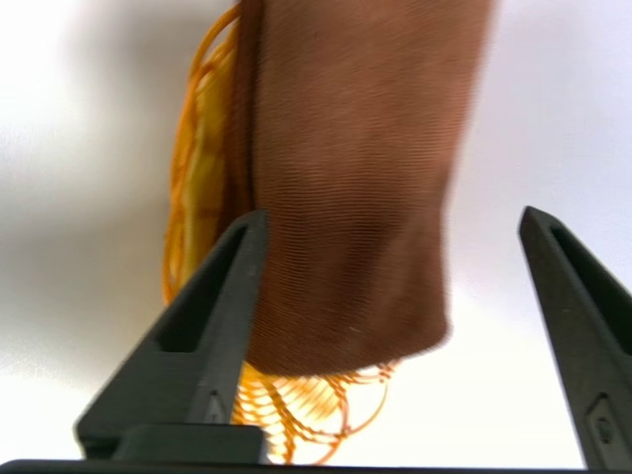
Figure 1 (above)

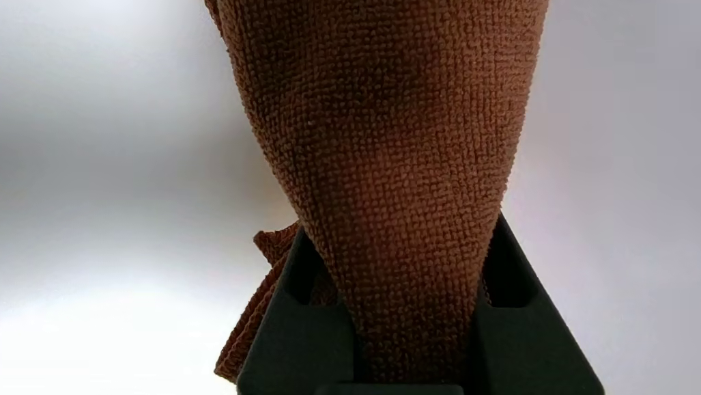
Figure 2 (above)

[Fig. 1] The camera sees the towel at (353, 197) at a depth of 16.1 cm.
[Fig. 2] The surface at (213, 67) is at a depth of 29.5 cm.
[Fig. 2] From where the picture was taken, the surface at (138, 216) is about 27.3 cm away.
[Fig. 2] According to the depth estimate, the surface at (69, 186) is 25.5 cm from the camera.
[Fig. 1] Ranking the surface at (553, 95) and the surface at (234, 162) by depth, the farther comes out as the surface at (553, 95).
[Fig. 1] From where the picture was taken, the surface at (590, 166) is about 23.9 cm away.
